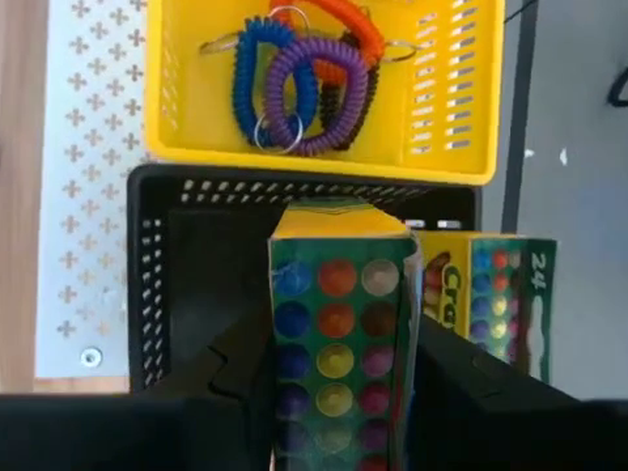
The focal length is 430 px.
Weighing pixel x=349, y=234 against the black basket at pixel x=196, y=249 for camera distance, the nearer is pixel x=349, y=234.
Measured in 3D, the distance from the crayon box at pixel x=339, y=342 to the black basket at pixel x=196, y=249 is 6 inches.
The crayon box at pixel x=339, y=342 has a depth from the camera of 3 inches.
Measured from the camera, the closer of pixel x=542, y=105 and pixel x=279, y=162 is pixel x=279, y=162.
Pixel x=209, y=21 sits 8 inches from the camera.
